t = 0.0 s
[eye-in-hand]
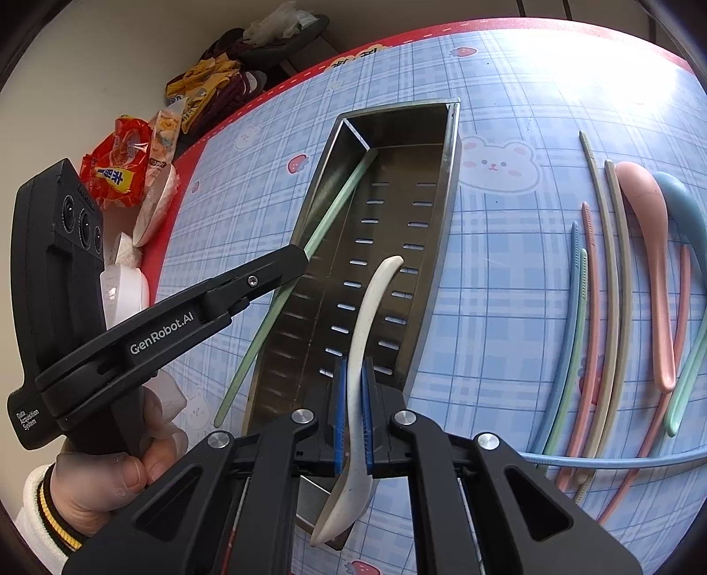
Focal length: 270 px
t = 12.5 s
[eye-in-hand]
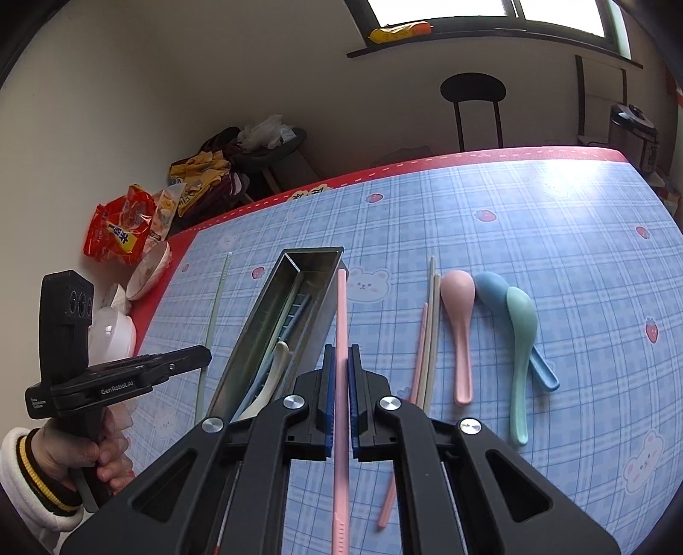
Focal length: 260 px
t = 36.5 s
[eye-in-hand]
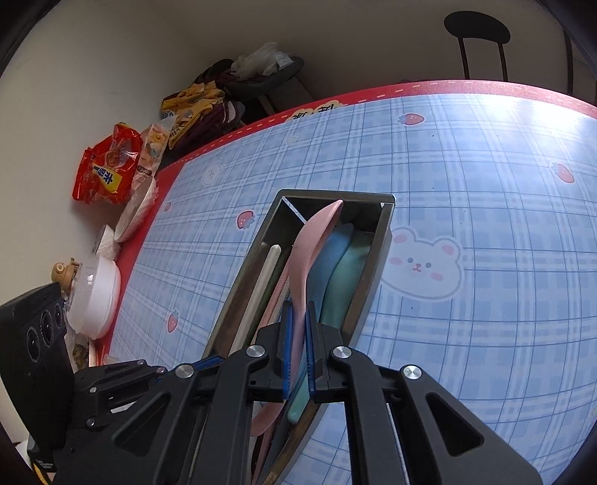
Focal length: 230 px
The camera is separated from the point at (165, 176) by 0.550 m.
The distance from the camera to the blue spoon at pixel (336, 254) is 0.152 m.
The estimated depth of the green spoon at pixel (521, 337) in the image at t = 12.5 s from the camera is 0.185 m.
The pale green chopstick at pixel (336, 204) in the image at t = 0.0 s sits 0.185 m from the camera.
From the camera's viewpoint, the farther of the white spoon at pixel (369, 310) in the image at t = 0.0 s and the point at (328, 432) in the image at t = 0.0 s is the white spoon at pixel (369, 310) in the image at t = 0.0 s.
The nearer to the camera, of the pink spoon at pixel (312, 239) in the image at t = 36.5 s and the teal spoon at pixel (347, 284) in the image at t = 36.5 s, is the pink spoon.
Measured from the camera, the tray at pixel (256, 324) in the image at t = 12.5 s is 0.307 m away.
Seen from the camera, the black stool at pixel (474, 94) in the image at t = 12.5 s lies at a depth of 0.656 m.
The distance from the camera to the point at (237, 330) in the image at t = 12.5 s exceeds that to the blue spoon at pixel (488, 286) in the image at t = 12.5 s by 0.127 m.
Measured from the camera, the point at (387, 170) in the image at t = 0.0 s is 0.193 m away.
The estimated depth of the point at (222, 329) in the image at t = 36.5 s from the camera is 0.154 m.
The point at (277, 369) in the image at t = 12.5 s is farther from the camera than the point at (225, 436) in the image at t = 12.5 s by 0.219 m.
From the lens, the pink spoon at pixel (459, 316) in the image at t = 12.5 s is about 0.233 m away.
